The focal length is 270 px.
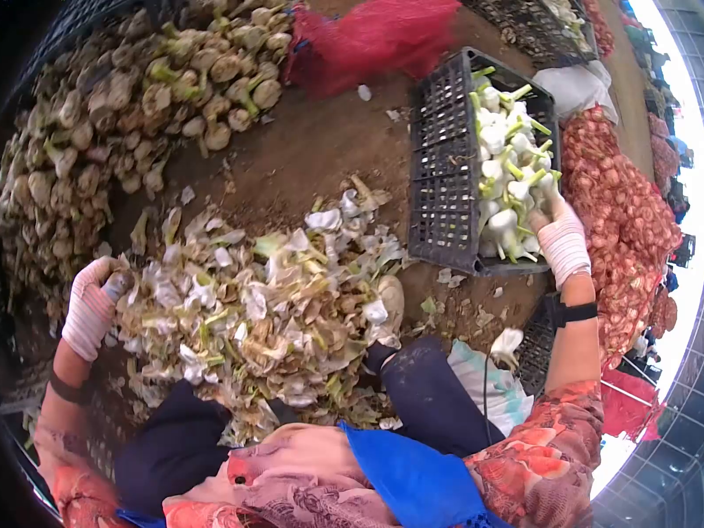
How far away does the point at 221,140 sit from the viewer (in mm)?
447

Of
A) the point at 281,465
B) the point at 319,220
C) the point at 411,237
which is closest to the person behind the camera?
the point at 281,465

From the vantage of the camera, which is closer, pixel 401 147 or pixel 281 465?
pixel 281 465

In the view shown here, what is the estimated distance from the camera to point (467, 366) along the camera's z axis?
718 millimetres

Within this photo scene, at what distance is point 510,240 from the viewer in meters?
0.48

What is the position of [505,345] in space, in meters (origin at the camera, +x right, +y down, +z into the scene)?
(0.319, 0.172, 0.484)

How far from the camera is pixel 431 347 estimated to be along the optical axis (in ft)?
1.53

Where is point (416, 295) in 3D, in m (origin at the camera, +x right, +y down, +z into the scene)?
(0.166, 0.081, 0.687)

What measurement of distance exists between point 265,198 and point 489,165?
43.8 cm

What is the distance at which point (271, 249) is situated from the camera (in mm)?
518

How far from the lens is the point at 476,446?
10.46 inches

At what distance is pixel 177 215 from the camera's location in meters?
0.47

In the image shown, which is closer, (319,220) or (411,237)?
(319,220)

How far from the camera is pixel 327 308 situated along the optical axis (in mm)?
538

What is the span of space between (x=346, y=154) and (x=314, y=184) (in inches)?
3.84

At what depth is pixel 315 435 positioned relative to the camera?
279 millimetres

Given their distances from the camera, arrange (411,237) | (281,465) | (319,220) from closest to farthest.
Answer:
(281,465), (319,220), (411,237)

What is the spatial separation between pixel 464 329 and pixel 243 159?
0.75 metres

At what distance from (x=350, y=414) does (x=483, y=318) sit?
49.8 centimetres

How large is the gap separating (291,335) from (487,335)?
2.094 feet

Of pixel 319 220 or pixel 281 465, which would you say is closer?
pixel 281 465

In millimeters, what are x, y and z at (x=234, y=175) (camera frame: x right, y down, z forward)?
(-251, -186, 512)

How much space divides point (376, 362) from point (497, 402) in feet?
1.18
